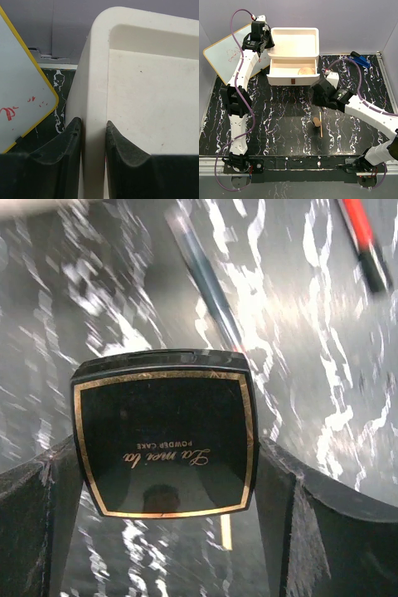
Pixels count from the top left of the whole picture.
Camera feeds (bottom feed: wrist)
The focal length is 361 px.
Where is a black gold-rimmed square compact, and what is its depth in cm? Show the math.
Pixel: (165, 435)
Edges: (77, 441), (256, 428)
Size in pixels = √((256 - 77)² + (441 - 428)²) = 179 px
Real size ≈ 6.5 cm
Distance from the camera = focal length × real size / size in pixels = 361 × 6.5 / 179 = 13.1 cm
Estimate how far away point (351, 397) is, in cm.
28.6
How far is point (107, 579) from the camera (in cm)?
34.0
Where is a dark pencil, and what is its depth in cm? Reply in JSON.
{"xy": [206, 277], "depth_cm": 28.4}
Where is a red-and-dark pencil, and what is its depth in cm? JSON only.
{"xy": [360, 236], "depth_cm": 26.4}
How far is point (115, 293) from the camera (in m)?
0.30
